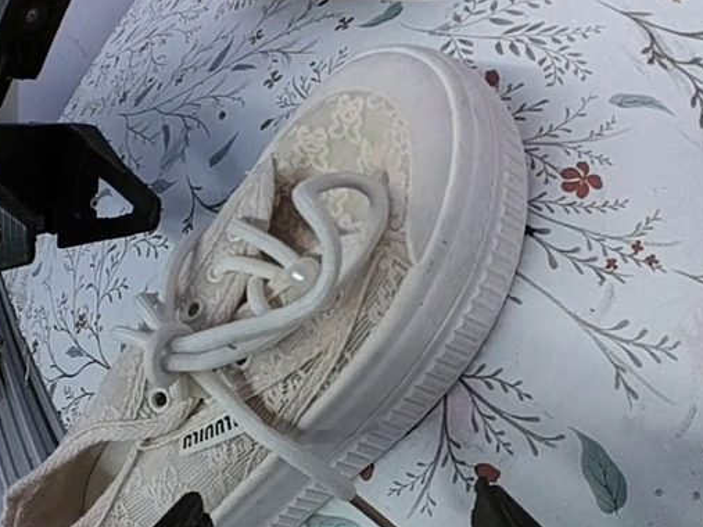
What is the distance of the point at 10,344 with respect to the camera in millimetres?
384

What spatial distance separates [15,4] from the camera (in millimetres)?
146

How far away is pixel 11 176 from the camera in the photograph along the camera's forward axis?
0.607ft

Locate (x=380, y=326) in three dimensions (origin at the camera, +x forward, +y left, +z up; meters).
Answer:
(0.121, -0.008, -0.016)

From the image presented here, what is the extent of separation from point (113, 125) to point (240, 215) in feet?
1.09

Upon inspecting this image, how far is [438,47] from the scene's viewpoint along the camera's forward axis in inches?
8.03

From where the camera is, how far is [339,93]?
149mm

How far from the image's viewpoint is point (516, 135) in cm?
14.3

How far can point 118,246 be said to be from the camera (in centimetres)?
30.3

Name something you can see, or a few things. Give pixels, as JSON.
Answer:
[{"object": "laces", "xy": [265, 290]}]

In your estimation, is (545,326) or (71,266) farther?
(71,266)

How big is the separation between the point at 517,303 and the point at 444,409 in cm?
4.2

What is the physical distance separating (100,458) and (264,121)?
0.19 m

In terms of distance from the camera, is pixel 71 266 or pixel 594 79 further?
pixel 71 266

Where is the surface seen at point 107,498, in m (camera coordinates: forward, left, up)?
(0.125, 0.078, -0.075)

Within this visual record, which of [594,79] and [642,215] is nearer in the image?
[642,215]

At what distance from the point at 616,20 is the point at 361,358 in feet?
0.55

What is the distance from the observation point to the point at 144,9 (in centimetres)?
51.7
